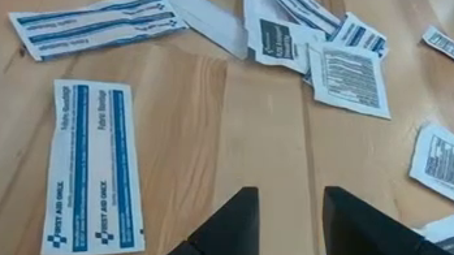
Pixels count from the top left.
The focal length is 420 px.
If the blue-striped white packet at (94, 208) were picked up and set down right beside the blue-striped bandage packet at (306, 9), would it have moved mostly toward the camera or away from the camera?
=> away from the camera
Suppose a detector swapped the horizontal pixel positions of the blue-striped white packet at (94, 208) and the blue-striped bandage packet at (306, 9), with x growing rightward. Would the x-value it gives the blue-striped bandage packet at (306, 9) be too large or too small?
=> too small
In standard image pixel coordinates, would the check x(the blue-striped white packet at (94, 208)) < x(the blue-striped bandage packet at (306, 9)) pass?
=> yes
